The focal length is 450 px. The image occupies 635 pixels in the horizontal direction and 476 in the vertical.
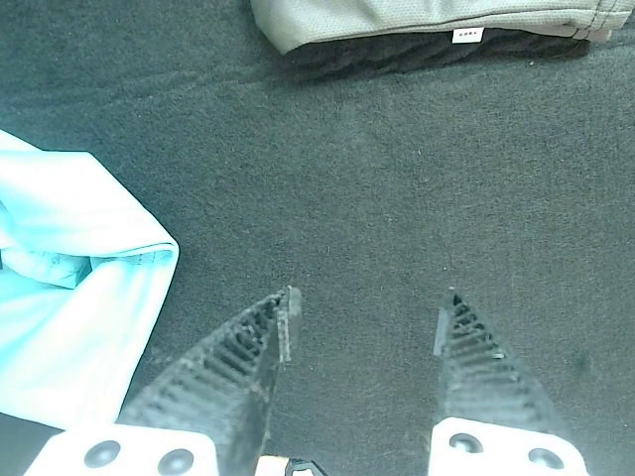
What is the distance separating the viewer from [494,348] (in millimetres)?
104

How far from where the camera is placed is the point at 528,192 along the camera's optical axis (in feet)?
0.78

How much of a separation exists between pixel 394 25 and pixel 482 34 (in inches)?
2.15

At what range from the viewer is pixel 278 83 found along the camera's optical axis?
22.9 cm

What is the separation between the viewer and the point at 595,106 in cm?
23.1

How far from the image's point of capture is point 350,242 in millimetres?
242

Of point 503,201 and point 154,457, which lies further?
point 503,201

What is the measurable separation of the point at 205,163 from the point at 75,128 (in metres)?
0.07

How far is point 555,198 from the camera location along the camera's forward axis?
0.782 ft

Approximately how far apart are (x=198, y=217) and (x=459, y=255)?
14.1 centimetres

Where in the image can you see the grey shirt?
(417,15)

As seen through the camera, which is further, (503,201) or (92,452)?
(503,201)

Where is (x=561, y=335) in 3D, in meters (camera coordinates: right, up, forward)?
(0.137, -0.057, 0.249)

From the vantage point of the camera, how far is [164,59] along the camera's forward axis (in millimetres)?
227

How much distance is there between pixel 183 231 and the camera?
240mm

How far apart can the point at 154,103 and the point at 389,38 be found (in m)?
0.12

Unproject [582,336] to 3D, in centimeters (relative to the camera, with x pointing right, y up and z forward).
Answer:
(14.9, -5.8, 24.9)
